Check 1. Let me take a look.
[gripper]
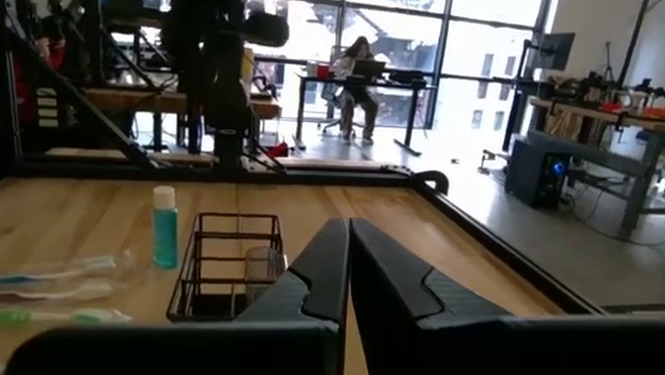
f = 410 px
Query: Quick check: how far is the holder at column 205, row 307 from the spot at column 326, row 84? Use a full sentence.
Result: Taking depth into account, the holder at column 205, row 307 and the spot at column 326, row 84 are 372 cm apart.
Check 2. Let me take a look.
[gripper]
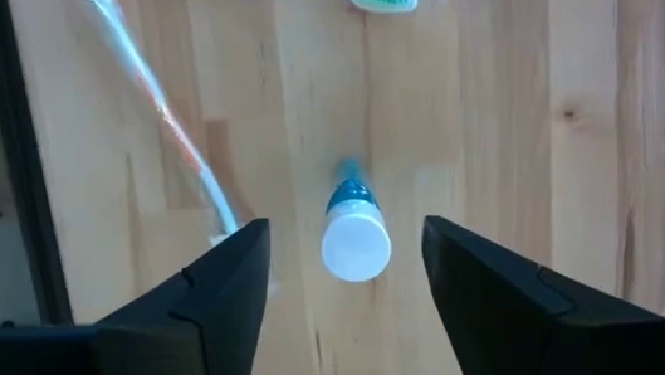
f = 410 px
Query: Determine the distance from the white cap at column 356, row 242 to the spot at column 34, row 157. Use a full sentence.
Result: Going straight from the white cap at column 356, row 242 to the spot at column 34, row 157 covers 21 cm.
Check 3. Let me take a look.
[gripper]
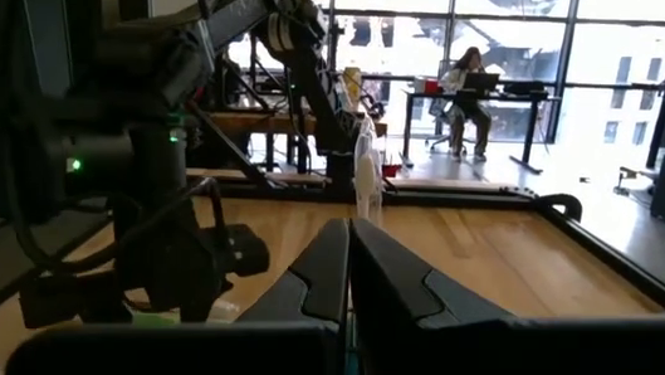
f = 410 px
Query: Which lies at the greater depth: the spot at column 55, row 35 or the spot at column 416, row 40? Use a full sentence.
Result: Between the spot at column 55, row 35 and the spot at column 416, row 40, the more distant from the lens is the spot at column 416, row 40.
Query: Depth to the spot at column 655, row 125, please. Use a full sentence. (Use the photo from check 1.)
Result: The z-distance from the camera to the spot at column 655, row 125 is 253 cm.
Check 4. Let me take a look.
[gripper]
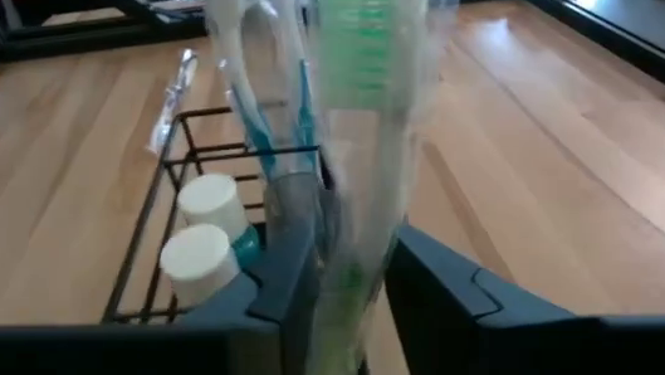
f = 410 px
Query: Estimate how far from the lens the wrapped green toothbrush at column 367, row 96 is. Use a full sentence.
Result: Looking through the camera, the wrapped green toothbrush at column 367, row 96 is about 9 cm away.
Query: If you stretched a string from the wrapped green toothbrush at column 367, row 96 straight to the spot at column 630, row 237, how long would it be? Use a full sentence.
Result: The Euclidean distance from the wrapped green toothbrush at column 367, row 96 to the spot at column 630, row 237 measures 25 cm.
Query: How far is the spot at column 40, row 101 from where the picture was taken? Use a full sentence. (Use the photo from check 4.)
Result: The estimated depth of the spot at column 40, row 101 from the camera is 43 cm.
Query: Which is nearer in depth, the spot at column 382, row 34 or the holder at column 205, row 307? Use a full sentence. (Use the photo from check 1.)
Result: Of the spot at column 382, row 34 and the holder at column 205, row 307, the lower depth value goes to the holder at column 205, row 307.
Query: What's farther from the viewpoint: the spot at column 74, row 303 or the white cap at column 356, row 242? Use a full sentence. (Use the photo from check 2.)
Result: As for the spot at column 74, row 303 and the white cap at column 356, row 242, the farther away is the spot at column 74, row 303.
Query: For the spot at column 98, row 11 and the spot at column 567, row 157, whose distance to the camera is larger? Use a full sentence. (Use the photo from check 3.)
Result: Between the spot at column 98, row 11 and the spot at column 567, row 157, the object deeper in the scene is the spot at column 567, row 157.
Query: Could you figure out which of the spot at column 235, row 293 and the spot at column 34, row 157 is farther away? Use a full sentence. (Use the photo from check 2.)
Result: Looking at the spot at column 235, row 293 and the spot at column 34, row 157, the one further back is the spot at column 34, row 157.
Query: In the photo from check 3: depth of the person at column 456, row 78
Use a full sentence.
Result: Measured from the camera, the person at column 456, row 78 is 373 cm away.
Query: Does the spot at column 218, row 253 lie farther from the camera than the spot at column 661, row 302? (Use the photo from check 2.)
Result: no
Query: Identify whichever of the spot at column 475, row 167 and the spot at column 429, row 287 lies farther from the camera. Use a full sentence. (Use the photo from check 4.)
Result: Between the spot at column 475, row 167 and the spot at column 429, row 287, the more distant from the lens is the spot at column 475, row 167.
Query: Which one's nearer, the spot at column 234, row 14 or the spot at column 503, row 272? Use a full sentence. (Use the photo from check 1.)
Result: Looking at the spot at column 234, row 14 and the spot at column 503, row 272, what sits nearer the lens is the spot at column 234, row 14.
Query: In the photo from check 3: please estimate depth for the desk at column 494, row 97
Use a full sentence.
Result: The camera depth at the desk at column 494, row 97 is 376 cm.
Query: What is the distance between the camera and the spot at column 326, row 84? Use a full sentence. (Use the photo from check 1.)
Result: The distance between the lens and the spot at column 326, row 84 is 394 cm.
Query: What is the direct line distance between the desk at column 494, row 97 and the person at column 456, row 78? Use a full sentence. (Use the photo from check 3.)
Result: Between the desk at column 494, row 97 and the person at column 456, row 78, the distance is 39 cm.
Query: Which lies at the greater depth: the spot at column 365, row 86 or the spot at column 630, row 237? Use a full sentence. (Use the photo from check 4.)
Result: Out of the spot at column 365, row 86 and the spot at column 630, row 237, the one further from the camera is the spot at column 630, row 237.
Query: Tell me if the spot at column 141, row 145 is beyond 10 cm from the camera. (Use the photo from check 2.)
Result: yes
